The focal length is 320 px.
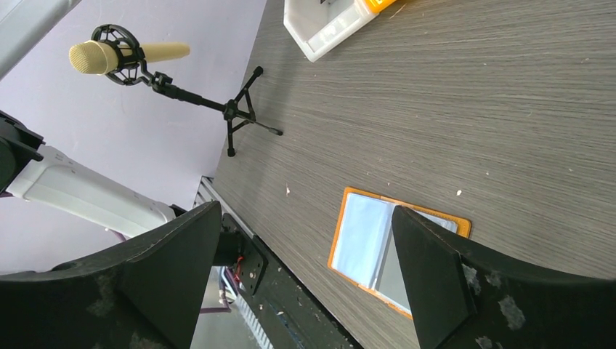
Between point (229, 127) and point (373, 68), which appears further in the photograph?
point (229, 127)

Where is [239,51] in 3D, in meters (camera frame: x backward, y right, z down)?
(-0.762, -0.171, -0.301)

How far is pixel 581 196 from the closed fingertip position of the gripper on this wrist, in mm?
202

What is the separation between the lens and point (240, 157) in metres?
0.67

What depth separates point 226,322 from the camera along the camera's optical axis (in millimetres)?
581

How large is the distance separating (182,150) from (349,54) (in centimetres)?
50.7

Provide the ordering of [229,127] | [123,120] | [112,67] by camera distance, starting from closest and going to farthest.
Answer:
[112,67] → [229,127] → [123,120]

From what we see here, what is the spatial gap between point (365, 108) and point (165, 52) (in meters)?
0.41

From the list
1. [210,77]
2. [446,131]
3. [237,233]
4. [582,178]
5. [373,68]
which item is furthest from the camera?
[210,77]

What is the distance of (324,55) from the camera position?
0.49 metres

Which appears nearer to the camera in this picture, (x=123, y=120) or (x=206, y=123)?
(x=123, y=120)

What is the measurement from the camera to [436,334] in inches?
3.88

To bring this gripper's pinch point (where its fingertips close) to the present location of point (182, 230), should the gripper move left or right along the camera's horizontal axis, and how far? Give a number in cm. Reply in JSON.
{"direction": "left", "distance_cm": 4.1}

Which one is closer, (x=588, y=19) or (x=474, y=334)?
(x=474, y=334)

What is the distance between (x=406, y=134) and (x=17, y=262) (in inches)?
32.49

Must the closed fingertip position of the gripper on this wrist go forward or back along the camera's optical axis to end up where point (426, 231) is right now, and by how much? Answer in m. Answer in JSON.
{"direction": "back", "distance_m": 0.043}

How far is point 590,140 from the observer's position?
217mm

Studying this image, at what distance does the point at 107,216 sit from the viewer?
1.386 ft

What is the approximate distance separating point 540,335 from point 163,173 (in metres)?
0.82

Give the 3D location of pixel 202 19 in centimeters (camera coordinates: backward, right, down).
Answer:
(-69.4, -23.9, -34.8)

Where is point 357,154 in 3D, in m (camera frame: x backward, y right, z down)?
(-0.395, 0.059, -0.026)

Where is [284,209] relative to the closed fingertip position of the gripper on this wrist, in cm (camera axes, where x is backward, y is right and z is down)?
(-35.2, -3.7, 3.6)

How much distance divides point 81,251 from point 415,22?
82.1cm

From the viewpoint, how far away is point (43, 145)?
391 millimetres

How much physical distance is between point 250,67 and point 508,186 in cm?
59.9

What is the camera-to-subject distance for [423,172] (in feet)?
1.04

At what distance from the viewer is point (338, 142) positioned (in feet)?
1.40
